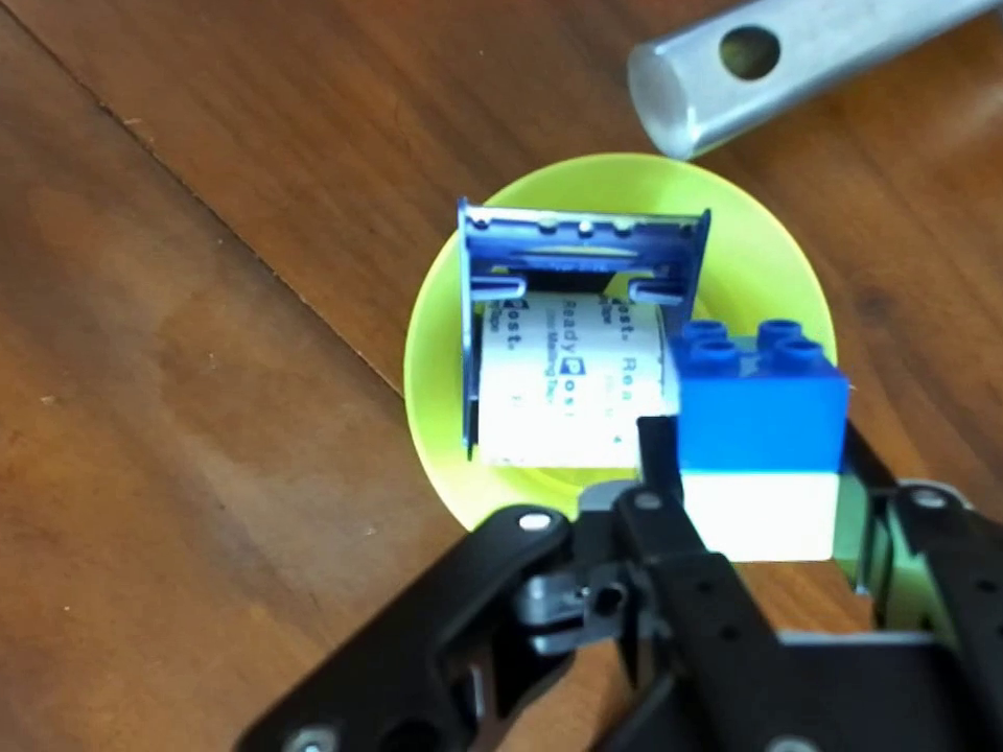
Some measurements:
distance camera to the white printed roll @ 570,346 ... 20 cm
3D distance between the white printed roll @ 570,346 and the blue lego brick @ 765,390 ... 7 cm
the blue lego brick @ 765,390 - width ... 3 cm
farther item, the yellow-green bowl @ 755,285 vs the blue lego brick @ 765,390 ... the yellow-green bowl
